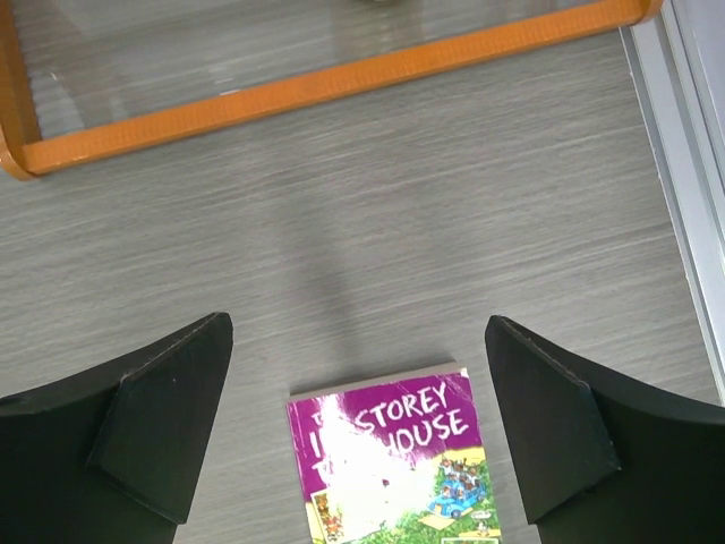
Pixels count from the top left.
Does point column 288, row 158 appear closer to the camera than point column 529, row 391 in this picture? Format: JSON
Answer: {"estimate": false}
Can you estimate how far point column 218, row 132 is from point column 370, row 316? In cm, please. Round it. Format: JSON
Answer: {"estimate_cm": 18}
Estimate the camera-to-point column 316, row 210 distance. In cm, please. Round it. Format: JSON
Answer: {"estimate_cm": 34}
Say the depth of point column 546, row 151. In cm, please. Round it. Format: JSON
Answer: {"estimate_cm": 35}
